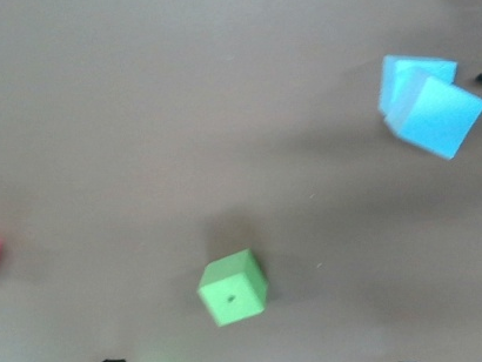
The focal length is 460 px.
Operator: Turn the picture a quarter turn counterclockwise: would the green cube near (233, 286) be below or above the blue block near (434, 113)?
Robot: Below
Operator: If the camera were pointing due north, would the blue block near (434, 113) be west or east of the green cube near (233, 286)?
Robot: East
